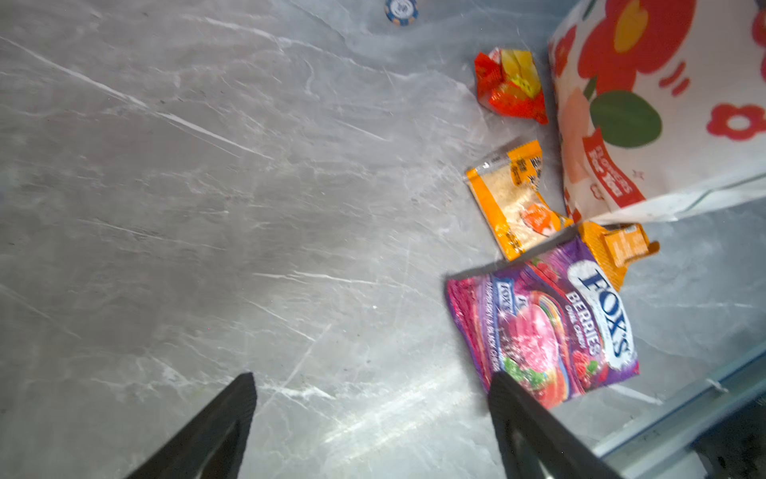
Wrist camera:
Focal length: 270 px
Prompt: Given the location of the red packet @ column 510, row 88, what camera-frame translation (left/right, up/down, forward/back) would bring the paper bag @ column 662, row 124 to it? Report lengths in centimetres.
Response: 6.0 cm to the left, 6.8 cm up, 8.7 cm forward.

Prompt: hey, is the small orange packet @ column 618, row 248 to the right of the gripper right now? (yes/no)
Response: Yes.

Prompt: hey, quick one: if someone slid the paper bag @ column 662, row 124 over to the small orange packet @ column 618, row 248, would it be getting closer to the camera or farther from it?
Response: Farther.

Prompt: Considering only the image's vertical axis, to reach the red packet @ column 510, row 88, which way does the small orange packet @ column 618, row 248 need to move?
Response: Up.

